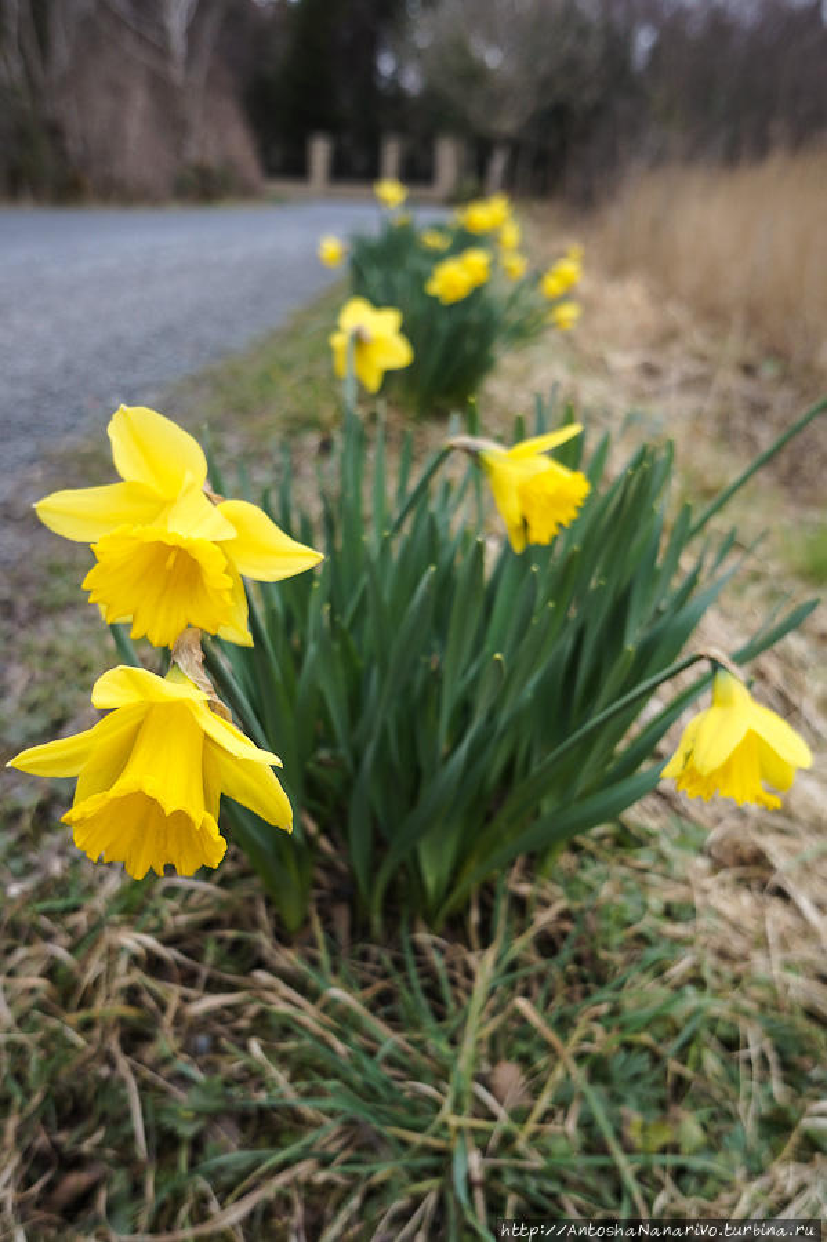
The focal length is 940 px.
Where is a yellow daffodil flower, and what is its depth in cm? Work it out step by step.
Pixel: (170, 536)
Edge pixels: (109, 483), (250, 638)
Span in the image = √((250 - 109)² + (638 - 483)²) = 210 px
Physical span ≈ 6.8 cm
Distance = focal length × physical span / span in the image = 940 × 6.8 / 210 = 30.4 cm
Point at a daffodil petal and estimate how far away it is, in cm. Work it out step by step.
Pixel: (97, 509)
Edge pixels: (39, 516), (162, 503)
Span in the image = √((162 - 39)² + (516 - 503)²) = 124 px
Physical span ≈ 4.1 cm
Distance = focal length × physical span / span in the image = 940 × 4.1 / 124 = 31.1 cm
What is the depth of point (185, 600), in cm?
30.1
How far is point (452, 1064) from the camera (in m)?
0.437
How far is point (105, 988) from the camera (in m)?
0.463
